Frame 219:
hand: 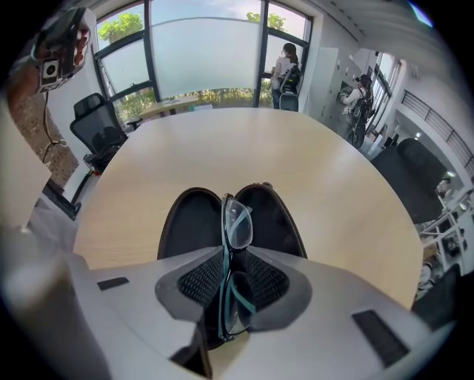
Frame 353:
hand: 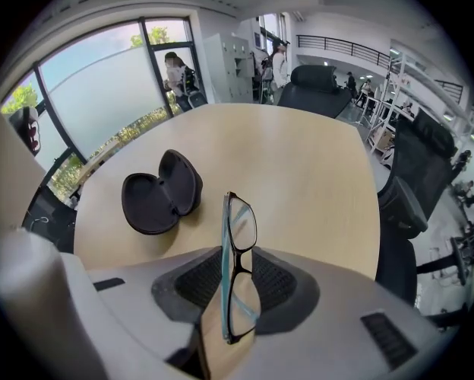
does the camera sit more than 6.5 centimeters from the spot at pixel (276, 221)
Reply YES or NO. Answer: YES
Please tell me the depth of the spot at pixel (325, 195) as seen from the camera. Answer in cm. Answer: approx. 16.5 centimeters
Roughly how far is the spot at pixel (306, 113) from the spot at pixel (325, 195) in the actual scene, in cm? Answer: approx. 46.5 centimeters
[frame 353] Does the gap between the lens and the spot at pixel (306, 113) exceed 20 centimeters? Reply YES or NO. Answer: YES
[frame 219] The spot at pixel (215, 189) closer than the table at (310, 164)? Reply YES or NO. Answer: YES
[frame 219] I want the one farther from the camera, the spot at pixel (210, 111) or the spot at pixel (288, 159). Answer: the spot at pixel (210, 111)
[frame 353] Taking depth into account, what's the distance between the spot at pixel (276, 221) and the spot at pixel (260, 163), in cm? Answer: approx. 12.8 centimeters
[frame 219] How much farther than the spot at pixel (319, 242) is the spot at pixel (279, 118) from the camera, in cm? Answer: approx. 30.8 centimeters
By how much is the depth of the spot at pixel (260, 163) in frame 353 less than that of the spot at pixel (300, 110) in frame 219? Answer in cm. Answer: 154.9 centimeters
